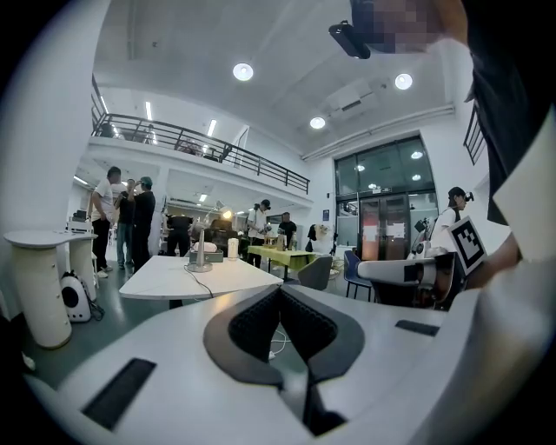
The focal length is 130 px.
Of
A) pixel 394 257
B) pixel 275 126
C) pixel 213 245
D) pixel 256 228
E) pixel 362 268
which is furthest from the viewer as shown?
pixel 275 126

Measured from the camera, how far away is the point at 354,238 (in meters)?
4.214

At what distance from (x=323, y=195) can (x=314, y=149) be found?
219.4 cm

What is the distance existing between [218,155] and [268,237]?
3067mm

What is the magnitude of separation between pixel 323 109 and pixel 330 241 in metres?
4.772

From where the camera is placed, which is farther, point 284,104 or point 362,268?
point 284,104

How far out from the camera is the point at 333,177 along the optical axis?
4864 mm

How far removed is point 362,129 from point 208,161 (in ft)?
16.803

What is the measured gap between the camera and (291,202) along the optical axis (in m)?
5.082

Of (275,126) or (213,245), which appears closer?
(213,245)

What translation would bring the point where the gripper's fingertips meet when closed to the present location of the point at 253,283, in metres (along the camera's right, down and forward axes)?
(-0.121, 0.228, 0.462)

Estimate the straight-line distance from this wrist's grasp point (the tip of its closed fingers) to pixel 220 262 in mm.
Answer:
929

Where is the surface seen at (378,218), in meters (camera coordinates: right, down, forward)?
(3.241, -0.151, 3.638)

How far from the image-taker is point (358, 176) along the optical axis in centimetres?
430.8

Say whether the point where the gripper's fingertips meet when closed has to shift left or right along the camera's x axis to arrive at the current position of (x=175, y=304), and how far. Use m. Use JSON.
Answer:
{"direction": "left", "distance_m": 0.471}

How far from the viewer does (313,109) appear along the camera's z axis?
147.91 inches

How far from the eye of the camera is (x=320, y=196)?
5.204 m

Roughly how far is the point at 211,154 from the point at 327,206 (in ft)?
14.427

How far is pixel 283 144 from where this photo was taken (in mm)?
4860

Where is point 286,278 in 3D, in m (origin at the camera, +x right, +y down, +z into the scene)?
(0.122, 0.797, 1.805)

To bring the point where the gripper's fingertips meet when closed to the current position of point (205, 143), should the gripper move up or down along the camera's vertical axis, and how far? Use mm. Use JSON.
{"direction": "up", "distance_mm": 2311}

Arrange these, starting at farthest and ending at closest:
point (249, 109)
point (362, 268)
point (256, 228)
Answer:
1. point (249, 109)
2. point (256, 228)
3. point (362, 268)

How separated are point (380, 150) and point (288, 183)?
3.690 meters

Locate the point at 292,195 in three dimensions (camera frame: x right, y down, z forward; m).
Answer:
(0.542, -1.048, 4.805)

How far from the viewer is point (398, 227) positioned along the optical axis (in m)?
3.127

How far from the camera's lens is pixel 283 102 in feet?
11.878

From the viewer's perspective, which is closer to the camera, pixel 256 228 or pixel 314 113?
pixel 256 228
